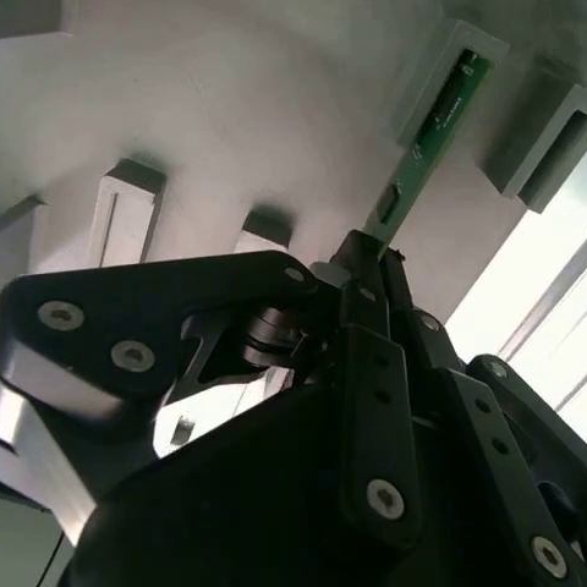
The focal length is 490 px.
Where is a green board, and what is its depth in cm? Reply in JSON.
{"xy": [417, 165], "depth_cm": 14.7}
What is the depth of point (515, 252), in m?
0.188
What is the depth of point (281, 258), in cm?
12.3
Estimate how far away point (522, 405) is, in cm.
11.2
